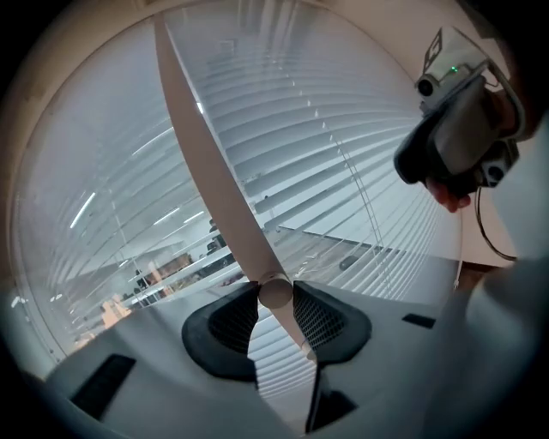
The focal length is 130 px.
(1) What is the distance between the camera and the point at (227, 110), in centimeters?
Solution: about 13.6 centimetres
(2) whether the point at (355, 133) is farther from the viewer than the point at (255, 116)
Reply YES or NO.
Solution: YES
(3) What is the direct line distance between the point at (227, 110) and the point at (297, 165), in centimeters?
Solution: about 12.0 centimetres
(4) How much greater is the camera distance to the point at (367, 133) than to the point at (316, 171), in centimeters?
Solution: about 2.6 centimetres
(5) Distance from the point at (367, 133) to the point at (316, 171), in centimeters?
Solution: about 16.2 centimetres
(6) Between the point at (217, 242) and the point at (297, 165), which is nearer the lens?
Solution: the point at (217, 242)
